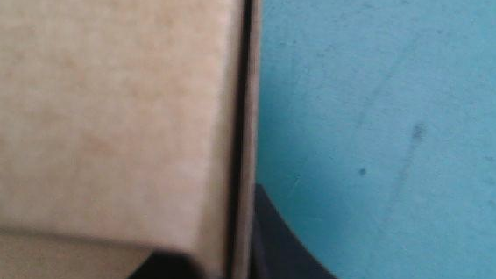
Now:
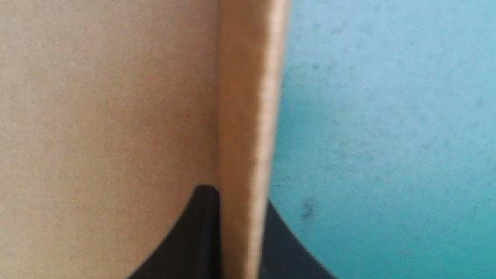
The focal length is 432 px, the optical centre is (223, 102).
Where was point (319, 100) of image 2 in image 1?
[443, 56]
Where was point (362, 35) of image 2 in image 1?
[479, 19]
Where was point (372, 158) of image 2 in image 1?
[477, 104]
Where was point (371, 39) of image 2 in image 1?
[485, 22]
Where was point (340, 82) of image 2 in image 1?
[460, 47]
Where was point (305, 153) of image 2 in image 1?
[427, 91]
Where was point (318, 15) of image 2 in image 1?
[450, 2]
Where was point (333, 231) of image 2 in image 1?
[440, 154]
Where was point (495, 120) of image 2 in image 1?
out of view
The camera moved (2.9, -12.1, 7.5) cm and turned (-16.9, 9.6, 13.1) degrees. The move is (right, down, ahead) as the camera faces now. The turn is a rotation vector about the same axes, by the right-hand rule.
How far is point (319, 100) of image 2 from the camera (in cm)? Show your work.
In image 1: (443, 56)
Lens distortion: small
Corrected for the turn = (443, 56) rotated by (16.9, -9.6, -13.1) degrees = (343, -116)
Disparity in y = -116 - 100 = -216 px
Pixels from centre = -116 - 102 = -218 px
Depth = (focal length * move down - pixels from centre * move ahead) / disparity = (432 * (-12.1) - (-218) * 7.5) / (-216) = (-5227.2 - (-1635)) / (-216) = -3592.2 / (-216) = 16.6 cm
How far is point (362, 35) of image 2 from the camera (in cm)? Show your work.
In image 1: (479, 19)
Lens distortion: small
Corrected for the turn = (479, 19) rotated by (16.9, -9.6, -13.1) degrees = (373, -164)
Disparity in y = -164 - 35 = -199 px
Pixels from centre = -164 - 102 = -266 px
Depth = (focal length * move down - pixels from centre * move ahead) / disparity = (432 * (-12.1) - (-266) * 7.5) / (-199) = (-5227.2 - (-1995)) / (-199) = -3232.2 / (-199) = 16.2 cm
